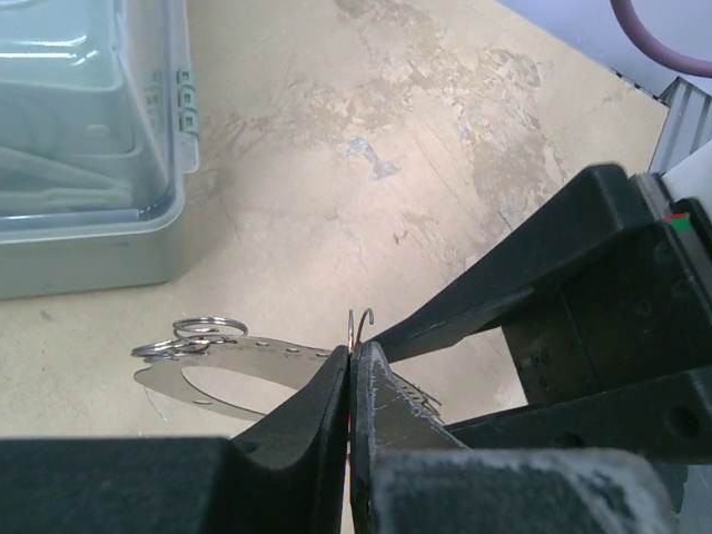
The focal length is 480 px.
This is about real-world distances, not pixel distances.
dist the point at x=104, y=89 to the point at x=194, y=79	123 millimeters
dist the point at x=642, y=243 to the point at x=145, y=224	244 millimeters
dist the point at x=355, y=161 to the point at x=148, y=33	219 millimeters
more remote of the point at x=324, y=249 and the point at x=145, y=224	the point at x=324, y=249
